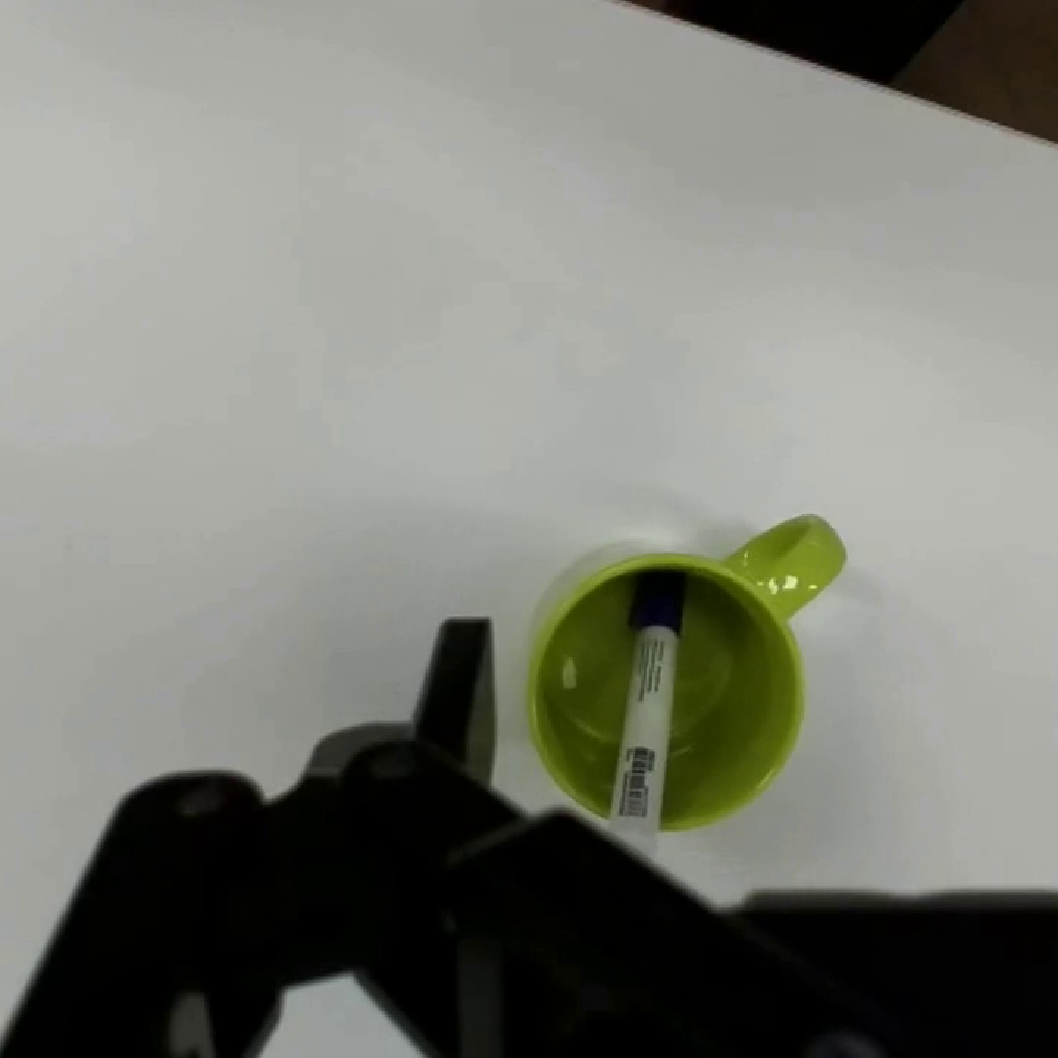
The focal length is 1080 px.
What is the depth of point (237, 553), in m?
0.413
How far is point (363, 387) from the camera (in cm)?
41.4
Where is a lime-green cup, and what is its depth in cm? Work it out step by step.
Pixel: (747, 592)
Endpoints: (537, 619), (802, 691)
Size in the image = √((802 − 537)² + (691 − 619)²) = 275 px
Physical size ≈ 8.5 cm
Distance from the camera = focal length × physical size ÷ size in the image = 1080 × 8.5 ÷ 275 = 33.4 cm
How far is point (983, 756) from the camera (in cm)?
43.2
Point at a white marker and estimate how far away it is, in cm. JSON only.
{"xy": [656, 622], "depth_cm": 37.4}
